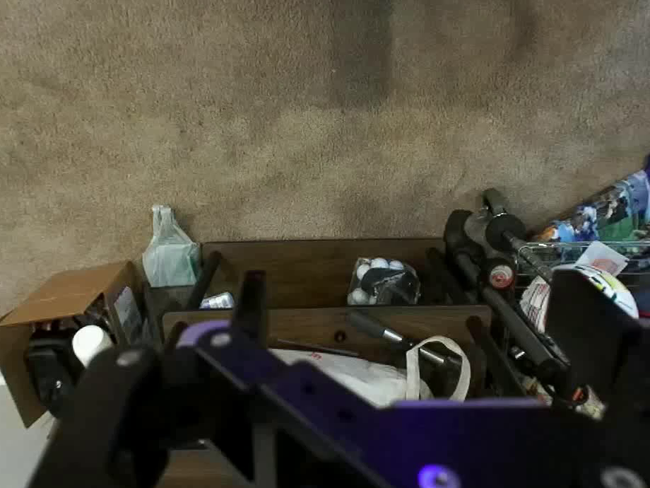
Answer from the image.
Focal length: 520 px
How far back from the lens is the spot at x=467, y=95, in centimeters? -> I'd say 129.3 centimeters.
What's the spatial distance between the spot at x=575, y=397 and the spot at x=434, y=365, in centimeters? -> I get 24.5 centimeters.
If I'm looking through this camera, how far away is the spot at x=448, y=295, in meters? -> The depth is 1.195 meters.
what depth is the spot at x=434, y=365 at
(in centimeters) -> I'd say 100.9 centimeters.
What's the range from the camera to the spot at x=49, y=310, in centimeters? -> About 117.5 centimeters from the camera.
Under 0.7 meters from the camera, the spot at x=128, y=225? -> No
